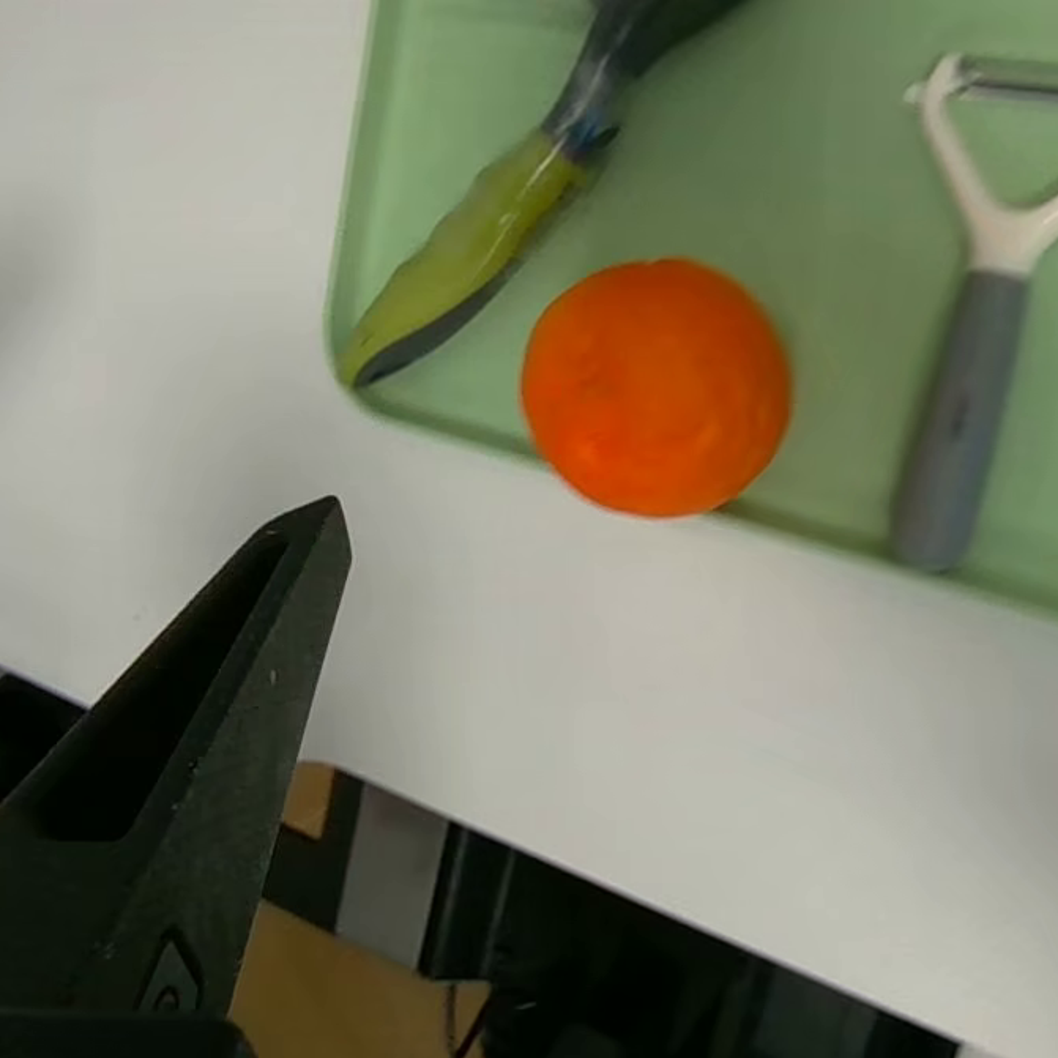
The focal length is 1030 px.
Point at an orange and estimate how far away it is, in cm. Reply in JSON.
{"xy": [655, 352], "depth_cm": 26.4}
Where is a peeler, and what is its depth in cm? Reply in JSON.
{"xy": [1011, 234], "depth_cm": 29.1}
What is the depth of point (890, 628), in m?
0.32
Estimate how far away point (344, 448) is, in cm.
38.9
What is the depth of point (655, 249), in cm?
33.5
